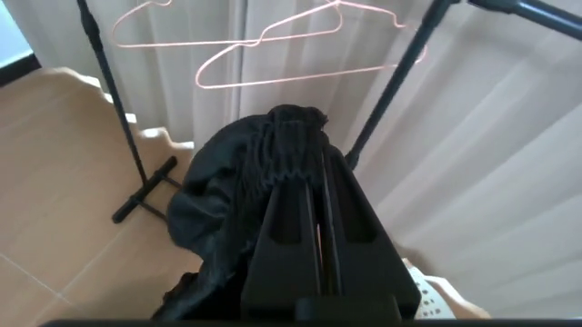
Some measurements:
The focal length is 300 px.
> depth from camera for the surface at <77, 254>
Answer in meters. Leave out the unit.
1.198
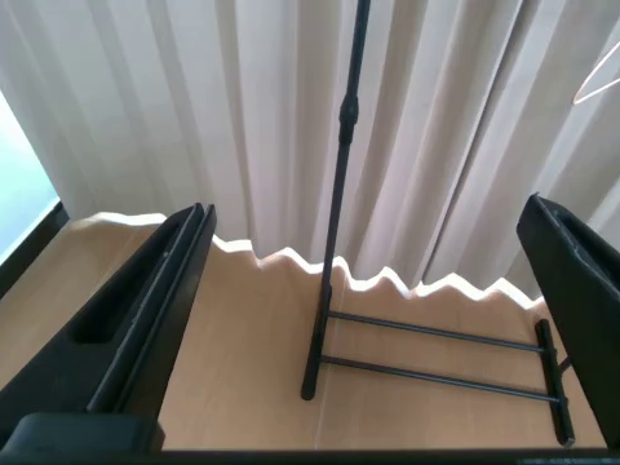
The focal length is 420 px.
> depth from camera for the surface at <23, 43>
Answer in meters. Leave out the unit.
1.201
